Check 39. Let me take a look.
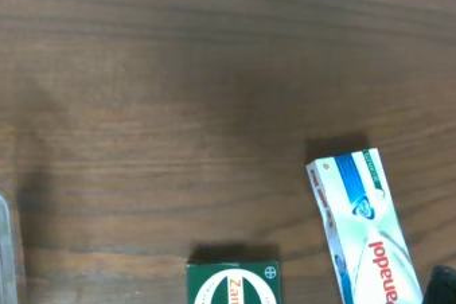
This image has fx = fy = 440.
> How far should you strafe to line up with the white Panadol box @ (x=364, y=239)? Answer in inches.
The left-right offset of the white Panadol box @ (x=364, y=239) with respect to the end effector is 4.3 inches right.
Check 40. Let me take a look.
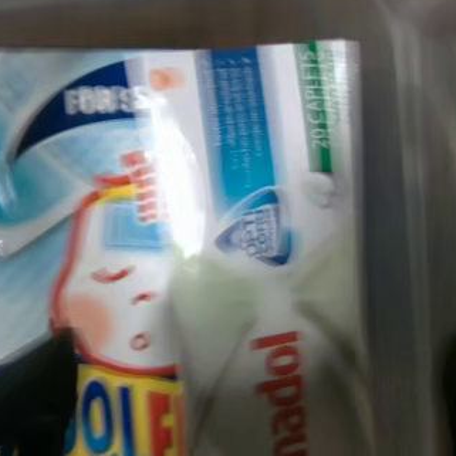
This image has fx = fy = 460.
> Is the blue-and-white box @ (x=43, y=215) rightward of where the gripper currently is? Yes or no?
No
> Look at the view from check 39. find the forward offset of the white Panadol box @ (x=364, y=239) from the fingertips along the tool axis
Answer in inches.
The forward distance from the fingertips along the tool axis to the white Panadol box @ (x=364, y=239) is 6.9 inches.
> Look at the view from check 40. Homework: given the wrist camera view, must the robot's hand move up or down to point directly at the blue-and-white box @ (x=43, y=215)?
Judging by the wrist camera, the tool tip reaches alignment with the blue-and-white box @ (x=43, y=215) by moving up.
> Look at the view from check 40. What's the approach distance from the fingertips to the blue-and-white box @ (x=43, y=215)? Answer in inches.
Along where the gripper points, the separation between its tips and the blue-and-white box @ (x=43, y=215) is 1.5 inches.
